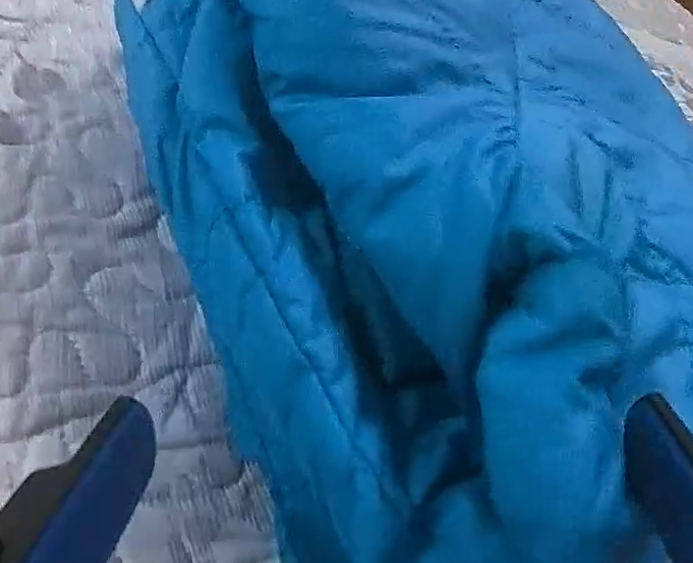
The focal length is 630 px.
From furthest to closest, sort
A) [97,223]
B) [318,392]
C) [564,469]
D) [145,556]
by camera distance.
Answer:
1. [97,223]
2. [145,556]
3. [318,392]
4. [564,469]

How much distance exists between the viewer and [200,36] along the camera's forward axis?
0.154 metres

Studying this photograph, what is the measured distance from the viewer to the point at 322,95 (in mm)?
136

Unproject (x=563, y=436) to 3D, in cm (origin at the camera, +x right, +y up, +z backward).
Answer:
(3.9, -2.8, -10.6)

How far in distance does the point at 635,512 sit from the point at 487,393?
0.039 meters

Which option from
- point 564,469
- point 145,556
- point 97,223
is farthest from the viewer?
point 97,223

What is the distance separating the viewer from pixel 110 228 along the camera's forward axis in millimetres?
209

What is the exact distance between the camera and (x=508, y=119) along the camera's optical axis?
137mm

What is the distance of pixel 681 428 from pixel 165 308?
0.519ft

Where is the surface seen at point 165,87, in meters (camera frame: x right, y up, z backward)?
(-0.050, 0.052, -0.161)

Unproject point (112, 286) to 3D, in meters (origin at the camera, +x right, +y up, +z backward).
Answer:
(-0.077, -0.002, -0.197)

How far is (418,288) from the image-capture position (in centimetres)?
12.1

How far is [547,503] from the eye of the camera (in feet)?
0.345

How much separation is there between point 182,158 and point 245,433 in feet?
0.254

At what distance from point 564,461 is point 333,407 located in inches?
1.86

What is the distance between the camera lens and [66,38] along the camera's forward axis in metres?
0.252

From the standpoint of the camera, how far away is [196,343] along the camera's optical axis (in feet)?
0.652

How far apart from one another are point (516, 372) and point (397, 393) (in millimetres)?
29

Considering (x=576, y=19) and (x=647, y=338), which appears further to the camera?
(x=576, y=19)

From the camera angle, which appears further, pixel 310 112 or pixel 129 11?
pixel 129 11

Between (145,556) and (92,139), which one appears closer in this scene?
(145,556)

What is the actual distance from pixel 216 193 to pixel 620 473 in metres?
0.108

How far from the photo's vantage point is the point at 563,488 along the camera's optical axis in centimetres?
10.4
